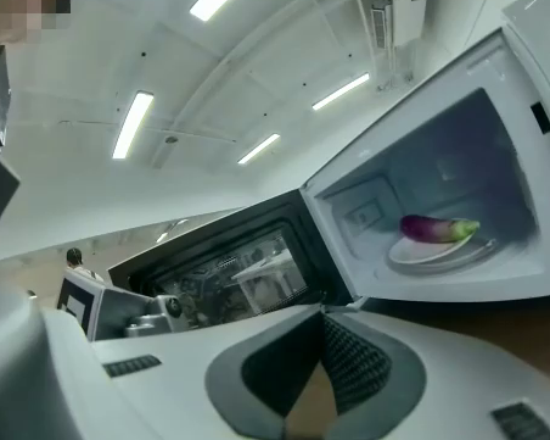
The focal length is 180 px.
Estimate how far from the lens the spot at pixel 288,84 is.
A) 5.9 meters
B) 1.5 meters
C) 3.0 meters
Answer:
C
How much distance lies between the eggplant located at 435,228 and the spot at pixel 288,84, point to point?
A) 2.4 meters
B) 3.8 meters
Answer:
B
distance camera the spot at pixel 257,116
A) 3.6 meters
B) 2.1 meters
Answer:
A
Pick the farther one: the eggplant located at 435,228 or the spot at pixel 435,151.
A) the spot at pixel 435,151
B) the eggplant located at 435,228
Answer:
A
